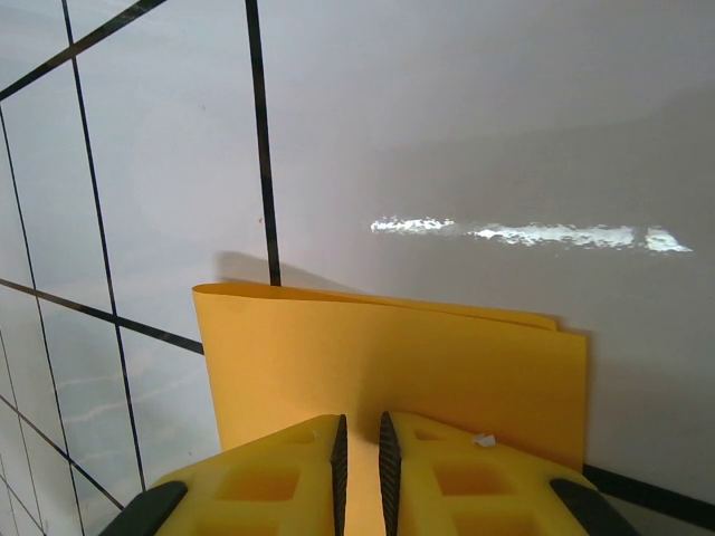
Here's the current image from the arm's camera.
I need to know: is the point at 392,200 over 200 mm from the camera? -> no
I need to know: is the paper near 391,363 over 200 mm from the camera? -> no
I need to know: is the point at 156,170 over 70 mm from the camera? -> yes
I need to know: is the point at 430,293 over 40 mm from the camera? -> yes
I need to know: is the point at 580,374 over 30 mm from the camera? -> yes
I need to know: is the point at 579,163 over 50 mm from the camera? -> yes
